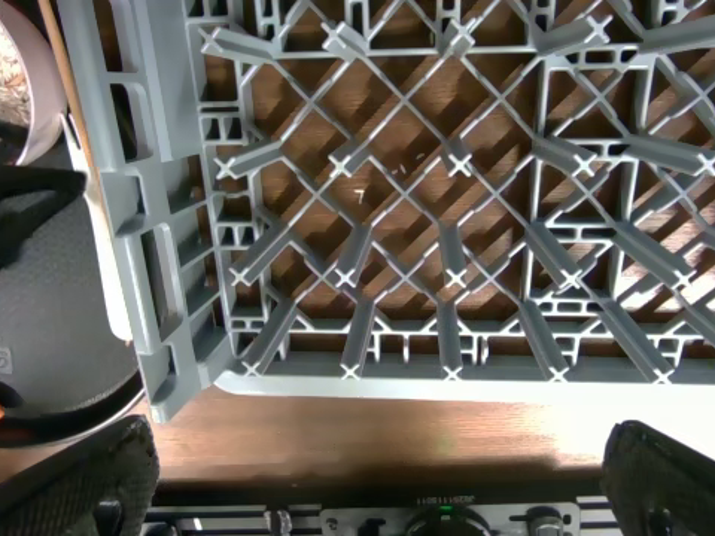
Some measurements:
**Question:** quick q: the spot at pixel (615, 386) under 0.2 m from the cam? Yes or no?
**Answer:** no

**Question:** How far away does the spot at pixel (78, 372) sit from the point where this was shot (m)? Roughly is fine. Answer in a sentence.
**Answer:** Its depth is about 0.39 m.

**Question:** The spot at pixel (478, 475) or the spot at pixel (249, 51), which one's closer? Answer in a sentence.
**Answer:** It looks like the spot at pixel (249, 51) is nearer.

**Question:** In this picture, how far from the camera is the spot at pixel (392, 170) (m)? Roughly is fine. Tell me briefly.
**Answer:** 0.31 m.

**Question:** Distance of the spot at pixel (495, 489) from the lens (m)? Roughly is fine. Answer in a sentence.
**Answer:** It's about 0.38 m away.

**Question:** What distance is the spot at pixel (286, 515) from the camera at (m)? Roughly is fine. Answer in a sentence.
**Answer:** The depth is 0.40 m.

